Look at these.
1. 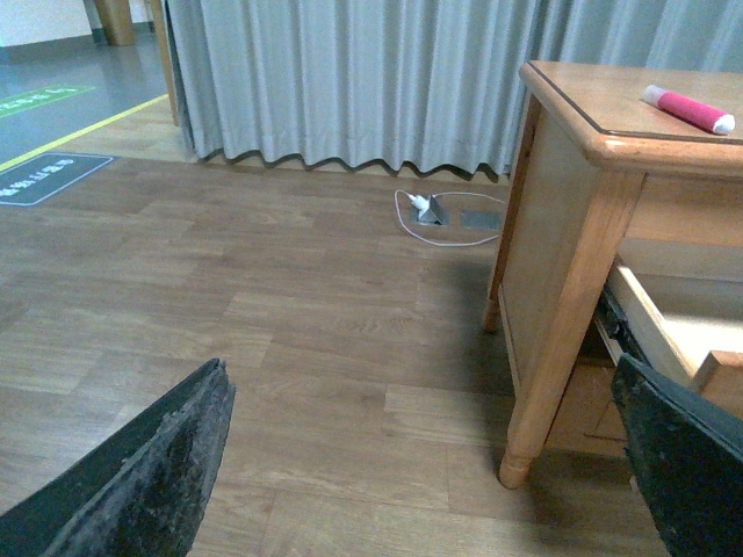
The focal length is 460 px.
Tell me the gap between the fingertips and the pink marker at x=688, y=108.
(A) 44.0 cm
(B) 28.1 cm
A

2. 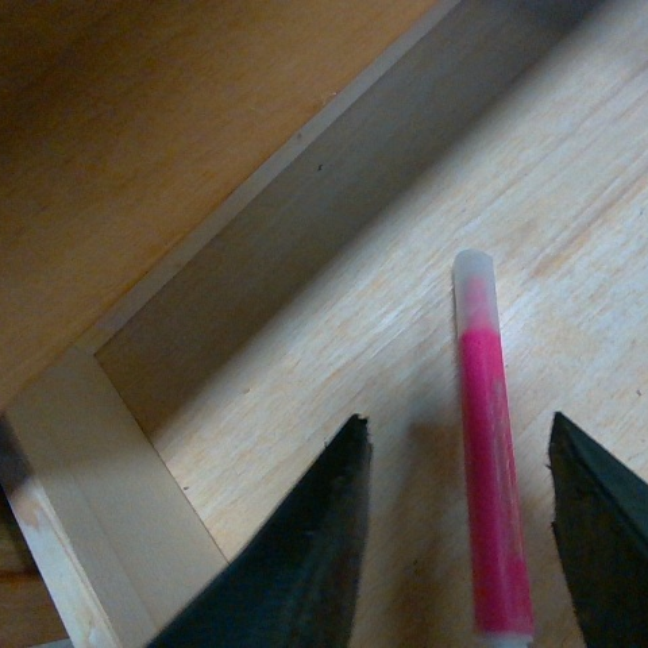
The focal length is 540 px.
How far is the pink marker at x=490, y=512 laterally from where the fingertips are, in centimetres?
1.9 cm to the right

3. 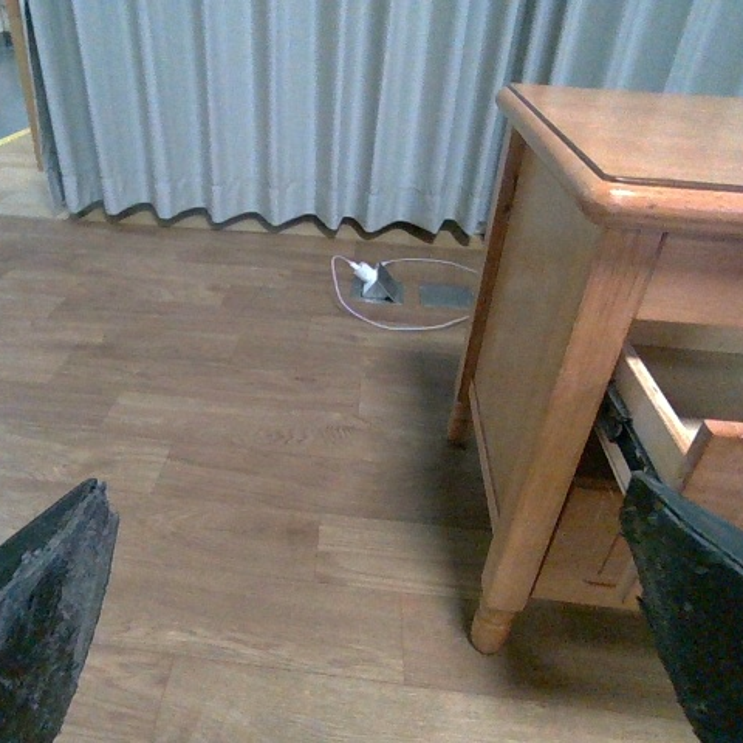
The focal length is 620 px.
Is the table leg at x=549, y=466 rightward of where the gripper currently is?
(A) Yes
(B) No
A

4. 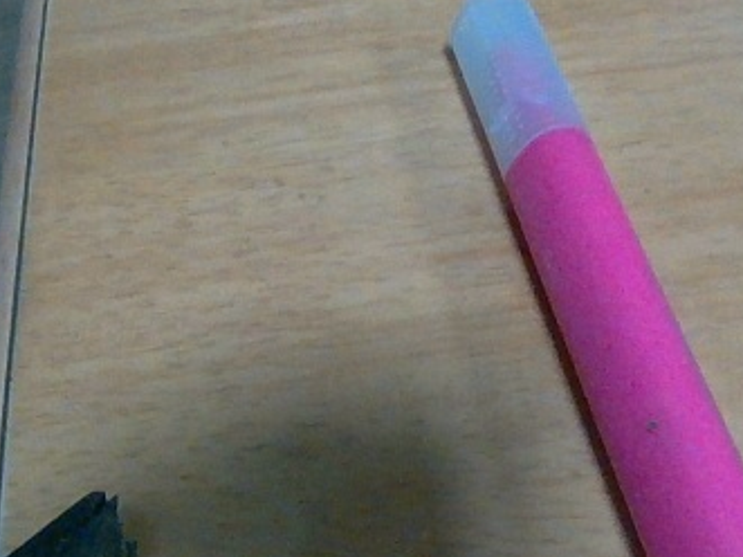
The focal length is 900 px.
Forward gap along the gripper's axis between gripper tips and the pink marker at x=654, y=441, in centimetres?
1.1 cm

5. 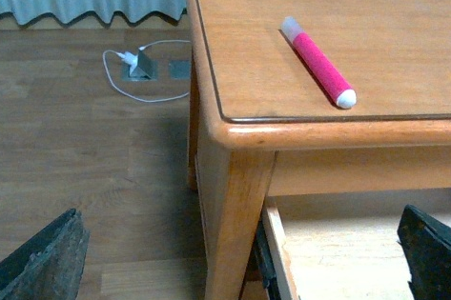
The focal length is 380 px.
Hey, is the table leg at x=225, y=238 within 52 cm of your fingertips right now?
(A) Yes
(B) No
A

